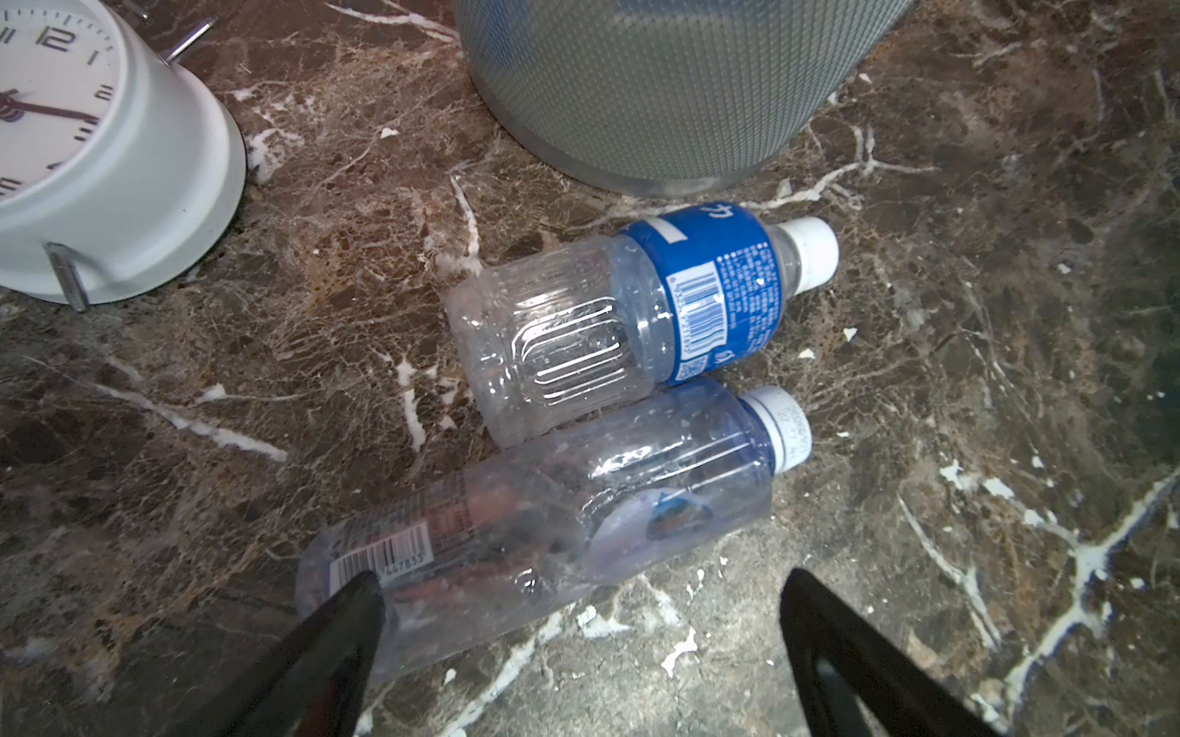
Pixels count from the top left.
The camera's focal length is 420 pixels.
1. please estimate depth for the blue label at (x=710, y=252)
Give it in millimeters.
148mm
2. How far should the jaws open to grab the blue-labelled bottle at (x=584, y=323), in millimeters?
57mm
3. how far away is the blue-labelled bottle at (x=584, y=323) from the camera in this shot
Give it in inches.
5.6in
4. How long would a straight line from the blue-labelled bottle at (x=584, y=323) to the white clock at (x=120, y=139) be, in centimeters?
17.8cm
